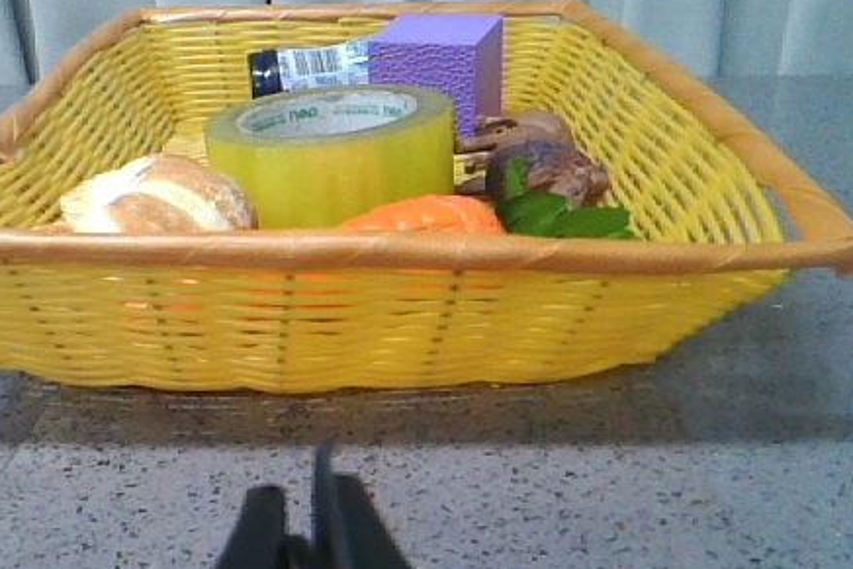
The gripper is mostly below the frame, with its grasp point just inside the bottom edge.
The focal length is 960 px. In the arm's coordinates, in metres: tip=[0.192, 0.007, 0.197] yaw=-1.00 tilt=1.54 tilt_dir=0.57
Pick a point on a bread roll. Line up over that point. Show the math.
Bread roll: at (155, 198)
Going straight down, the gripper lands: below the picture
Error right in the picture ~ -0.053 m
Error up in the picture ~ 0.230 m
Picture right, in the arm's axes = (cos(yaw), sin(yaw)) = (cos(-1.00), sin(-1.00)) = (0.540, -0.841)
Picture up, in the arm's axes = (-sin(yaw), cos(yaw)) = (0.841, 0.540)
Move = error right * picture right + error up * picture up = -0.053 * (0.540, -0.841) + 0.230 * (0.841, 0.540) = (0.165, 0.169) m
New position = tip + move = (0.192, 0.007) + (0.165, 0.169) = (0.357, 0.176) m
Distance to move = sqrt(0.165**2 + 0.169**2) = 0.236 m
Lined up before moving (within 0.02 m)? 0.236 >= 0.02, so no
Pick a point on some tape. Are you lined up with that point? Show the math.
Tape: at (329, 151)
Going straight down, the gripper lands: below the picture
Error right in the picture ~ 0.009 m
Error up in the picture ~ 0.277 m
Picture right, in the arm's axes = (cos(yaw), sin(yaw)) = (cos(-1.00), sin(-1.00)) = (0.540, -0.841)
Picture up, in the arm's axes = (-sin(yaw), cos(yaw)) = (0.841, 0.540)
Move = error right * picture right + error up * picture up = 0.009 * (0.540, -0.841) + 0.277 * (0.841, 0.540) = (0.238, 0.142) m
New position = tip + move = (0.192, 0.007) + (0.238, 0.142) = (0.430, 0.149) m
Distance to move = sqrt(0.238**2 + 0.142**2) = 0.277 m
Lined up (within 0.02 m)? 0.277 >= 0.02, so no
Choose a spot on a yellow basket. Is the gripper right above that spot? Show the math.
Yellow basket: at (335, 325)
Going straight down, the gripper lands: below the picture
Error right in the picture ~ 0.006 m
Error up in the picture ~ 0.158 m
Picture right, in the arm's axes = (cos(yaw), sin(yaw)) = (cos(-1.00), sin(-1.00)) = (0.540, -0.841)
Picture up, in the arm's axes = (-sin(yaw), cos(yaw)) = (0.841, 0.540)
Move = error right * picture right + error up * picture up = 0.006 * (0.540, -0.841) + 0.158 * (0.841, 0.540) = (0.136, 0.080) m
New position = tip + move = (0.192, 0.007) + (0.136, 0.080) = (0.328, 0.087) m
Distance to move = sqrt(0.136**2 + 0.080**2) = 0.158 m
Lined up (within 0.02 m)? 0.158 >= 0.02, so no
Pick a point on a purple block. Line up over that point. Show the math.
Purple block: at (433, 51)
Going straight down, the gripper lands: below the picture
Error right in the picture ~ 0.068 m
Error up in the picture ~ 0.421 m
Picture right, in the arm's axes = (cos(yaw), sin(yaw)) = (cos(-1.00), sin(-1.00)) = (0.540, -0.841)
Picture up, in the arm's axes = (-sin(yaw), cos(yaw)) = (0.841, 0.540)
Move = error right * picture right + error up * picture up = 0.068 * (0.540, -0.841) + 0.421 * (0.841, 0.540) = (0.391, 0.170) m
New position = tip + move = (0.192, 0.007) + (0.391, 0.170) = (0.583, 0.177) m
Distance to move = sqrt(0.391**2 + 0.170**2) = 0.426 m
Lined up before moving (within 0.02 m)? 0.426 >= 0.02, so no
